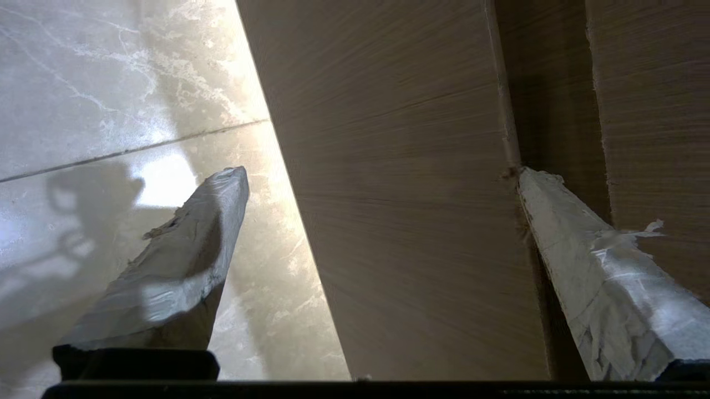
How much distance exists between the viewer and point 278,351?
0.51 meters

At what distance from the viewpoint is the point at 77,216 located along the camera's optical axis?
37.7cm

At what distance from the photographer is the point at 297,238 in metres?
0.50

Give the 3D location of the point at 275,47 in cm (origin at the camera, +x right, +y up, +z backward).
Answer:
(-6.0, 11.6, -26.6)

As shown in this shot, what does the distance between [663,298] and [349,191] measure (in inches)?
7.15

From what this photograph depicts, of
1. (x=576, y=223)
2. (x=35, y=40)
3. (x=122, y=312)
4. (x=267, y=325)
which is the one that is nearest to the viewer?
(x=122, y=312)

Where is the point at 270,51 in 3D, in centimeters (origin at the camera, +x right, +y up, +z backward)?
(-6.6, 11.7, -27.5)

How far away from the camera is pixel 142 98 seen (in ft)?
1.33

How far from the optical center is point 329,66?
21.4 cm

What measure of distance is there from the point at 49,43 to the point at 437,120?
42.3 cm

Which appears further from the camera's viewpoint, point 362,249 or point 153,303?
point 362,249

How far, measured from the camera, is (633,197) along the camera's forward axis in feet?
0.36

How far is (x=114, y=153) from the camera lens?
39.3 cm

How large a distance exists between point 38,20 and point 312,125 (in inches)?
13.34

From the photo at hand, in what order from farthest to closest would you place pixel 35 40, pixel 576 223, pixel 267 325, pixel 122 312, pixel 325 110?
1. pixel 267 325
2. pixel 35 40
3. pixel 325 110
4. pixel 576 223
5. pixel 122 312

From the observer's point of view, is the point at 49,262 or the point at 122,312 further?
the point at 49,262

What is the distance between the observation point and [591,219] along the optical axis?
0.09 m

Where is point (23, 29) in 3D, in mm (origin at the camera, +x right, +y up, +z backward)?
(-333, 173, -355)

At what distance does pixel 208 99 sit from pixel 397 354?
366 millimetres

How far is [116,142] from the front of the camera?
39.4cm

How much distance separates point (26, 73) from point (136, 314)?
43.7 centimetres

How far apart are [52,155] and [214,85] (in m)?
0.18

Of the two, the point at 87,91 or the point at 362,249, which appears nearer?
the point at 362,249
